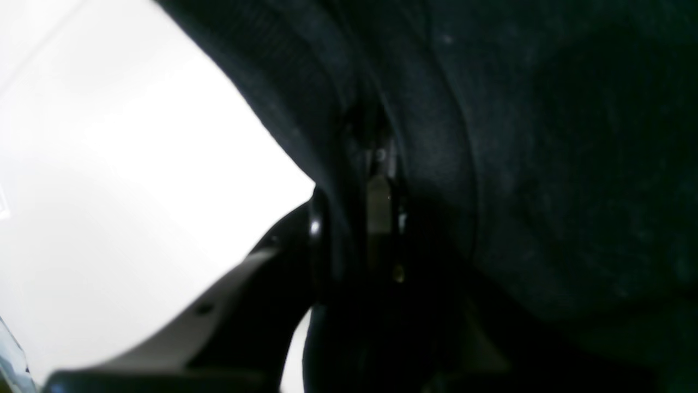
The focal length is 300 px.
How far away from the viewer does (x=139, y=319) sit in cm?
30.2

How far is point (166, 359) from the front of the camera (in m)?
0.049
